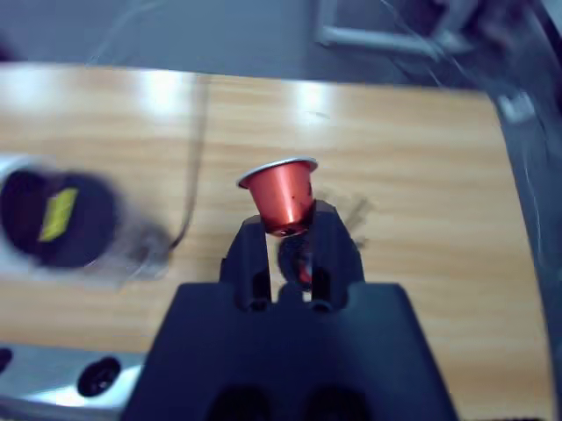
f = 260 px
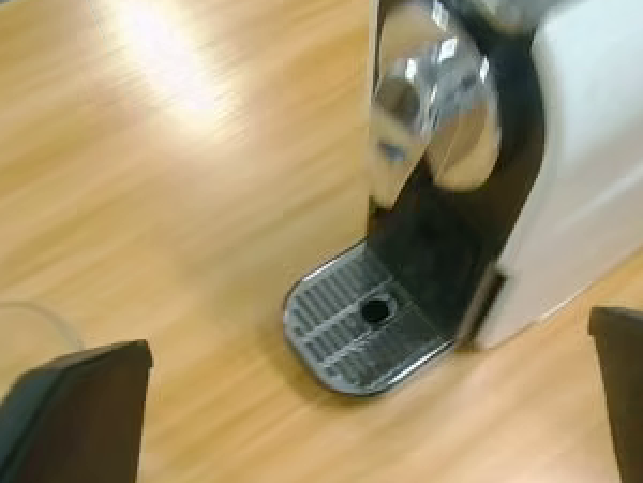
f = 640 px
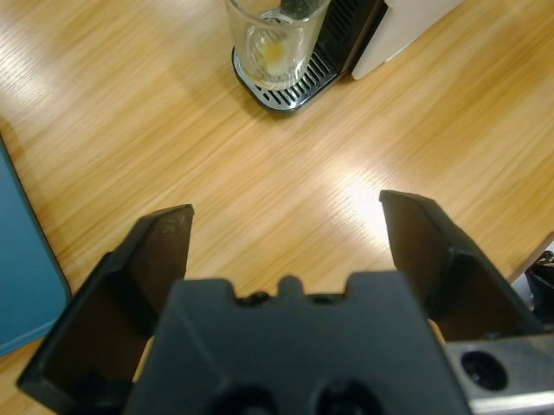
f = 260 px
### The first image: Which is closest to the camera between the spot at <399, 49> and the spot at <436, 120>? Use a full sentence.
When the spot at <399, 49> and the spot at <436, 120> are compared by distance to the camera, the closer is the spot at <436, 120>.

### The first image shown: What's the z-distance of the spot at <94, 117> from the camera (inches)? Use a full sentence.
From the lens, the spot at <94, 117> is about 18.1 in away.

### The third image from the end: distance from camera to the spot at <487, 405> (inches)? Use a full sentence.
The spot at <487, 405> lies at roughly 14.7 in from the camera.

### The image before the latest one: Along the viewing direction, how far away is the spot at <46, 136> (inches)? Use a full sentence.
The spot at <46, 136> appears at a camera distance of 18.2 in.

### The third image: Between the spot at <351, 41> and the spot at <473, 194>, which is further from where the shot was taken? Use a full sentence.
For the spot at <473, 194> versus the spot at <351, 41>, the deeper object is the spot at <473, 194>.

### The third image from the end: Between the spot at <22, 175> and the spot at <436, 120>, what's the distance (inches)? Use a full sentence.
A string stretched from the spot at <22, 175> to the spot at <436, 120> would measure 24.4 in.

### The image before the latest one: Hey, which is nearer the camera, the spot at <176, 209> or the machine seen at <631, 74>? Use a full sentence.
Between the spot at <176, 209> and the machine seen at <631, 74>, the lens is nearest to the machine seen at <631, 74>.

